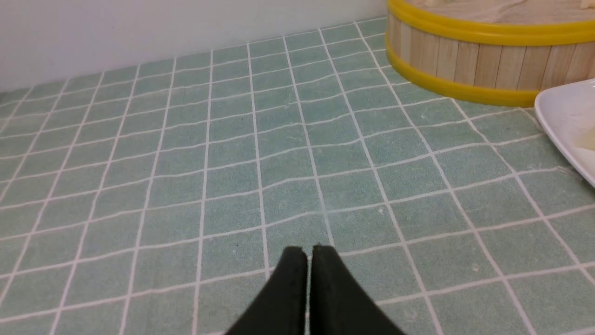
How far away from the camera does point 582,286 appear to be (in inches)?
9.63

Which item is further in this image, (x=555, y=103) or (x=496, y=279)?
(x=555, y=103)

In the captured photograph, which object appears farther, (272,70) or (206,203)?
(272,70)

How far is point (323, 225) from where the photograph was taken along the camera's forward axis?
0.301m

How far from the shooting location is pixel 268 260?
0.284 metres

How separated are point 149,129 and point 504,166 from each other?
324 millimetres

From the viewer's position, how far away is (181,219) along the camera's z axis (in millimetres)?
321

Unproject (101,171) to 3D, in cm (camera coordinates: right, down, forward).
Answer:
(-17.8, -0.1, 37.8)

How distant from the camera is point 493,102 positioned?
0.378m

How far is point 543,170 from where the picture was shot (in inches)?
12.40

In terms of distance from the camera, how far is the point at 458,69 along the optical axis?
37.6 centimetres

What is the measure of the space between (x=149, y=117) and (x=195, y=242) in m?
0.190

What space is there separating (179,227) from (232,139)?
0.352ft

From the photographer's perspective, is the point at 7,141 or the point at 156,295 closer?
the point at 156,295

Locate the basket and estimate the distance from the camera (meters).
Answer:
[469, 61], 0.365 meters

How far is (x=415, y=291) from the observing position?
255 millimetres

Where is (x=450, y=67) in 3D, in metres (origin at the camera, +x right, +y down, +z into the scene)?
(0.136, -0.095, 0.380)

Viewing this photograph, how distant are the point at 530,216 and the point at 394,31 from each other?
23.2 centimetres
